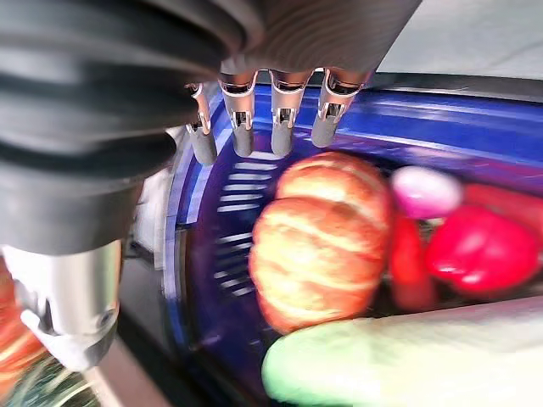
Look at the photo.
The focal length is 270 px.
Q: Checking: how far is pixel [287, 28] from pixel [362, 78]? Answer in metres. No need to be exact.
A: About 0.05 metres.
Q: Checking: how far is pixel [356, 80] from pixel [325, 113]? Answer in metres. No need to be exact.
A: About 0.04 metres.
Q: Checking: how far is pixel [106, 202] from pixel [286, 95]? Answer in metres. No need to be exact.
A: About 0.10 metres.
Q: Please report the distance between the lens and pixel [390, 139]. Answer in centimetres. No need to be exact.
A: About 18 centimetres.
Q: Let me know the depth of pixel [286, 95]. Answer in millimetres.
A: About 127 millimetres.
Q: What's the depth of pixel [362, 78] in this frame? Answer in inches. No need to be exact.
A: About 4 inches.
